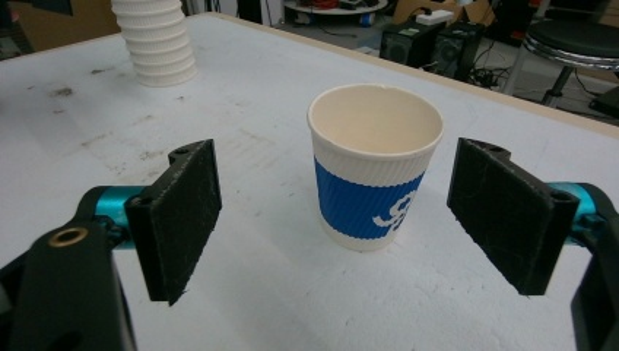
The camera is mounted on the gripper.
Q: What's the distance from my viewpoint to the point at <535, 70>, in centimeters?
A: approx. 186cm
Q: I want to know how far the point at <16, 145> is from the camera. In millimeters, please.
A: approx. 316mm
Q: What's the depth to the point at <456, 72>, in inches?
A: approx. 62in
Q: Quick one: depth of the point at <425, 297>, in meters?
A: approx. 0.19m
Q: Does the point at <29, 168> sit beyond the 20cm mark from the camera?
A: yes
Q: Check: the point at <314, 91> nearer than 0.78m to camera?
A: yes
